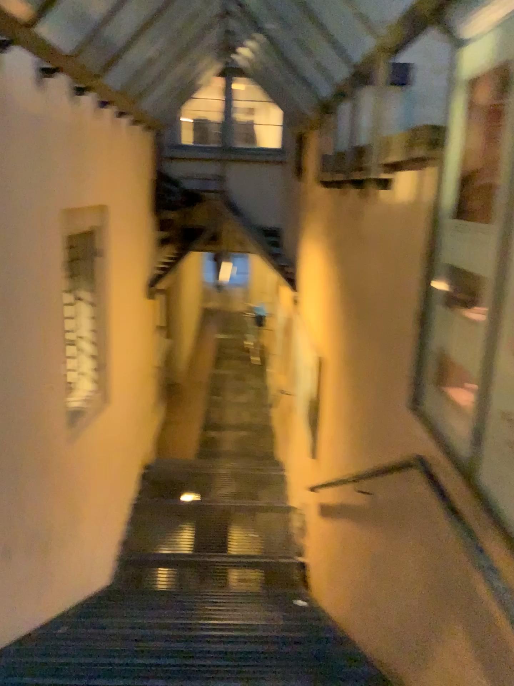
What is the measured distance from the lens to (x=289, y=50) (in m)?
3.60

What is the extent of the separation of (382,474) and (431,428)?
1.94ft

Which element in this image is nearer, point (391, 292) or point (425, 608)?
point (425, 608)

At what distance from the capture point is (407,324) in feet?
7.21

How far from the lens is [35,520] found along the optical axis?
342cm

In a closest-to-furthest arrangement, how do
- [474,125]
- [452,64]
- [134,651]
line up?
[474,125] < [452,64] < [134,651]

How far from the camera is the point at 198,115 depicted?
14.1ft

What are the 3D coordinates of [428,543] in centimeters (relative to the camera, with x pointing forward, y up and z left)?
(191, -70, -58)

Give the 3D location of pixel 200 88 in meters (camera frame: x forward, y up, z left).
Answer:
(4.22, 1.83, 0.41)

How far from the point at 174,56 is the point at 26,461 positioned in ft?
9.52

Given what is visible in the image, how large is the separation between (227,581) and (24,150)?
11.3 ft

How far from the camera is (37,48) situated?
2.82 metres

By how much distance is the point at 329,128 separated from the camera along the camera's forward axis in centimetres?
463

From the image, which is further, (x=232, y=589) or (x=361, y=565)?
(x=232, y=589)

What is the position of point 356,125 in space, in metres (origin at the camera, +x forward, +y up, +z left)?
(4.44, 1.63, -0.78)

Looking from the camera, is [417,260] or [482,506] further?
[417,260]

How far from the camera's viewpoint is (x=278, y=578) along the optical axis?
4715 millimetres

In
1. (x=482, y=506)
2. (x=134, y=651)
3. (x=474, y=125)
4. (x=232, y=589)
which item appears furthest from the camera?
(x=232, y=589)

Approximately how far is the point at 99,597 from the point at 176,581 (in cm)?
73

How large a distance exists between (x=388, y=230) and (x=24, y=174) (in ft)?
6.44

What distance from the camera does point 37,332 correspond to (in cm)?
328

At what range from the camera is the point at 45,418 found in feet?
11.7

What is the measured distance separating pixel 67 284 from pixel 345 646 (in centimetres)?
335
